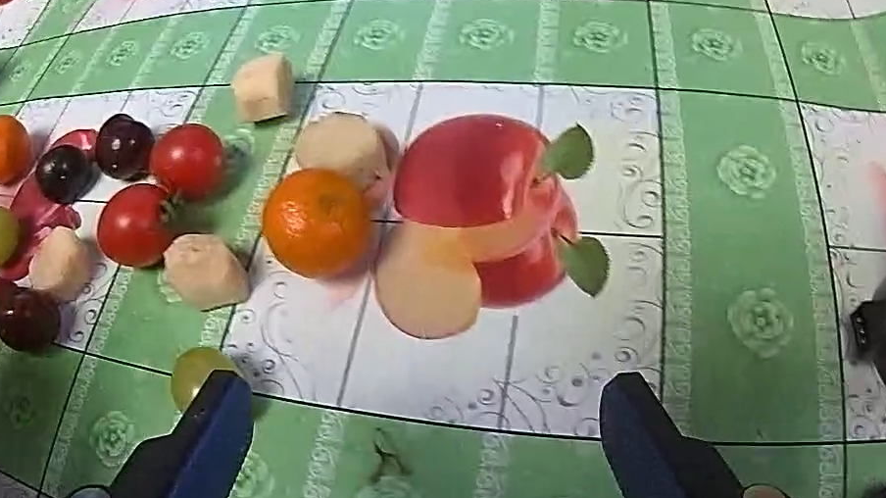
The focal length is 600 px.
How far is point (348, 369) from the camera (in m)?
0.185
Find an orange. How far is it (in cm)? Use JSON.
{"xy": [314, 213], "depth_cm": 18.2}
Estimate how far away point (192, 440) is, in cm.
8.8
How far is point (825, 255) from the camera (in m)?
0.174
